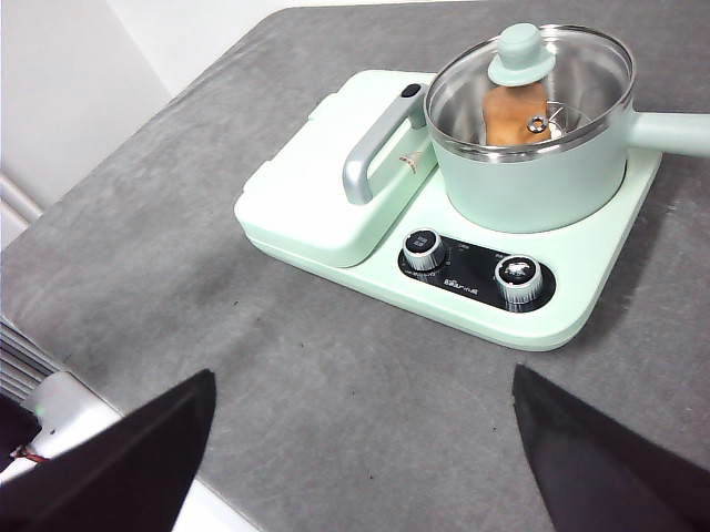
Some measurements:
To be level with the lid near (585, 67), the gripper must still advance 0.34 m.
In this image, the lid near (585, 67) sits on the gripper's right.
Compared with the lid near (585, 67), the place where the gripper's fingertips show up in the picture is lower.
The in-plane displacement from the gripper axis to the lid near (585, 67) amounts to 0.18 m to the right and 0.07 m up.
